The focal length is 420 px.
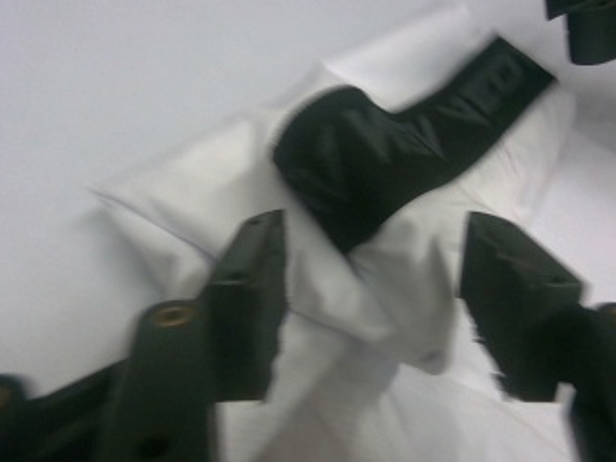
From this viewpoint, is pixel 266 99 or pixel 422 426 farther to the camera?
pixel 266 99

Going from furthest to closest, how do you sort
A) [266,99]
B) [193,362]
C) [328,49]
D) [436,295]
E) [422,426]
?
[328,49], [266,99], [422,426], [436,295], [193,362]

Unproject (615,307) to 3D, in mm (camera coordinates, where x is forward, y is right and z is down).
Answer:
(67, 52, 13)

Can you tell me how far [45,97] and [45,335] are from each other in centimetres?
9.6

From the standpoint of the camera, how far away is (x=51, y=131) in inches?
6.23

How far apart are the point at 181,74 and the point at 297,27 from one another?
71mm

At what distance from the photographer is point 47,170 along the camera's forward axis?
0.15 meters

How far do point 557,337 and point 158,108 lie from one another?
0.531 feet

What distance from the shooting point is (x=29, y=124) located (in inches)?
6.24

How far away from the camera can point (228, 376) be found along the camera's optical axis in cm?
7.6

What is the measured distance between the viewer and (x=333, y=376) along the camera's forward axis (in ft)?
0.41

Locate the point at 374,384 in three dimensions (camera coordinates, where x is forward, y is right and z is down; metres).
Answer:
(0.131, 0.021, 0.048)

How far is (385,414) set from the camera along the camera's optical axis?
0.418ft

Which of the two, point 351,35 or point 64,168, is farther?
point 351,35

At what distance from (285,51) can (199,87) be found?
0.169 ft

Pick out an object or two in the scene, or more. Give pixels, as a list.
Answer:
- band [382,156]

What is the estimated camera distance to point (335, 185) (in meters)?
0.11

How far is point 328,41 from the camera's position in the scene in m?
0.22
